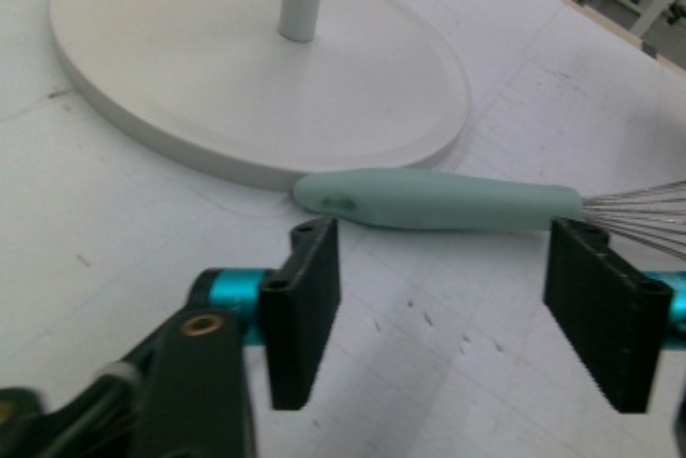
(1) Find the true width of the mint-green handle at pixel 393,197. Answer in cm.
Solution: Roughly 2 cm.
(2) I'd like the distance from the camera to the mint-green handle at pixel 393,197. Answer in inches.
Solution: Roughly 7 in from the viewpoint.
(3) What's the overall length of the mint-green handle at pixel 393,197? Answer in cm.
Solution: It measures roughly 13 cm.
